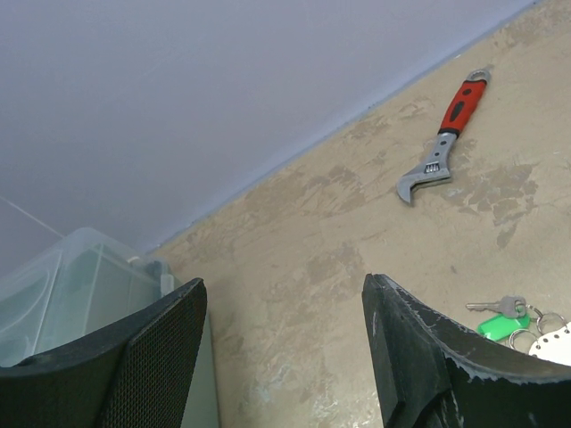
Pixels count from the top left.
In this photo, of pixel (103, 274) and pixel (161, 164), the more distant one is pixel (161, 164).
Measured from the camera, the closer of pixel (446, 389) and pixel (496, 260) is pixel (446, 389).
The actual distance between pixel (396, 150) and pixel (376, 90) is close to 15 cm.
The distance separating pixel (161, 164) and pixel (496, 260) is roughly 52 cm.
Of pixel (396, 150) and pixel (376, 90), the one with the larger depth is pixel (376, 90).
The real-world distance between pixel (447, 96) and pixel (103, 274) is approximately 52 cm.
